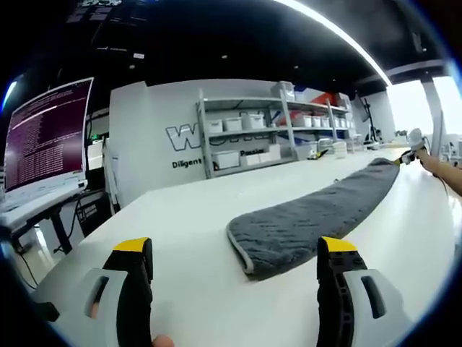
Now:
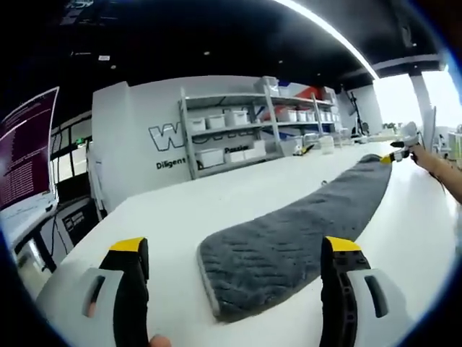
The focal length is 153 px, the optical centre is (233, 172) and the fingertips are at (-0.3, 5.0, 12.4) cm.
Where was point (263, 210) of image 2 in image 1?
[282, 199]
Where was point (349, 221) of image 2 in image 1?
[357, 207]
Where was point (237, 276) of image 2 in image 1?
[266, 243]
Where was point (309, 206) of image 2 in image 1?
[323, 196]
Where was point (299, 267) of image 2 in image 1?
[317, 235]
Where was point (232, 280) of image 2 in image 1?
[262, 245]
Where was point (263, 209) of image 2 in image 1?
[282, 199]
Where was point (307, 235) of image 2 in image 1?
[321, 215]
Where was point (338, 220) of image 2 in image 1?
[347, 206]
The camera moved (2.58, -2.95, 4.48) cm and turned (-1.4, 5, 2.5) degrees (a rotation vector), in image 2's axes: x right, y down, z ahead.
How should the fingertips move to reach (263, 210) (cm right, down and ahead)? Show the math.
In image 1: (282, 199)
Lens distortion: small
With the camera's turn undone = (282, 199) rotated by (1.4, -5, -2.5) degrees = (269, 193)
Shift in y = 193 − 210 = -17 px
Pixels from centre = 193 − 172 = 21 px
Depth = (focal length × move down − pixels from centre × move ahead) ÷ shift = (153 × (-2.95) − 21 × 4.48) ÷ (-17) = (-451.35 − 94.08) ÷ (-17) = -545.43 ÷ (-17) = 32.1 cm
Right of the camera ≈ 6.4 cm
Down from the camera ≈ 8.1 cm
From the fingertips = (right, down, depth) − fingertips = (6.4, 8.1, 32.1) − (-0.3, 5.0, 12.4) = (6.7, 3.1, 19.7) cm
Would the fingertips close on that exact spot? no
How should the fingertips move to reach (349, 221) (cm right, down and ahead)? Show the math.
In image 1: (357, 207)
Lens distortion: too large to triangulate
Estimated depth ≈ 18.0 cm
Right of the camera ≈ 18.0 cm
Down from the camera ≈ 7.6 cm
From the fingertips = (right, down, depth) − fingertips = (18.0, 7.6, 18.0) − (-0.3, 5.0, 12.4) = (18.3, 2.6, 5.6) cm
Would the fingertips close on that exact spot? no
